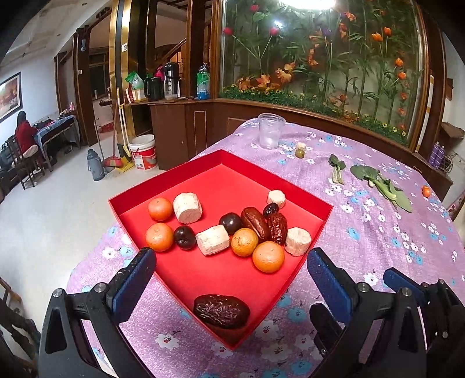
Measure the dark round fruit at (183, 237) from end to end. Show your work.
Actual span ≈ 2.5 cm
Endpoints: (174, 240), (195, 235)
Span in pixels = sqrt((195 - 174)^2 + (240 - 235)^2) = 22 px
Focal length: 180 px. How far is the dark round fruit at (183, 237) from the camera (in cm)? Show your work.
Depth = focal length * actual span / span in pixels = 180 * 2.5 / 22 = 20.5 cm
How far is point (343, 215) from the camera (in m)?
0.271
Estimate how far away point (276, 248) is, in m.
0.183
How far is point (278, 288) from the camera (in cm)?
17.4
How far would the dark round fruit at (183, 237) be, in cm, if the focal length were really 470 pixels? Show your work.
Depth = focal length * actual span / span in pixels = 470 * 2.5 / 22 = 53.4 cm
